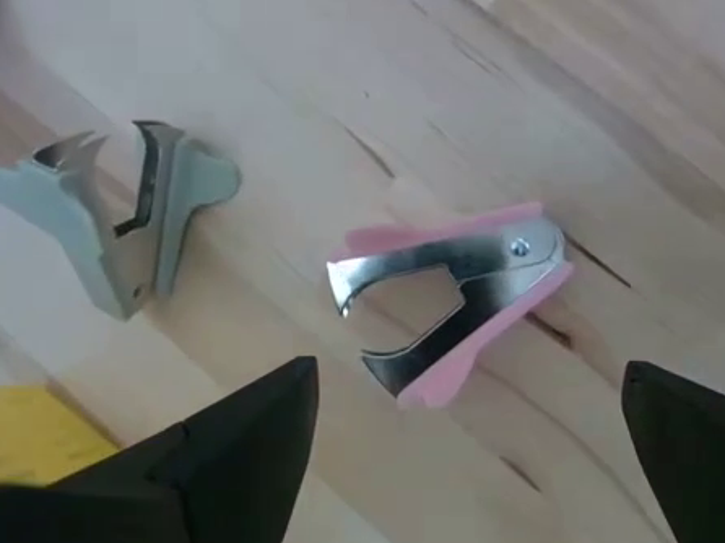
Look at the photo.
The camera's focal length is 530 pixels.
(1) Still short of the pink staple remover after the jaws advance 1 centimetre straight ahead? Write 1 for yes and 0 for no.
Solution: 1
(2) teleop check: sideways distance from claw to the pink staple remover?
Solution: right 0.6 centimetres
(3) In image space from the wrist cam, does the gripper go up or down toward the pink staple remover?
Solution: up
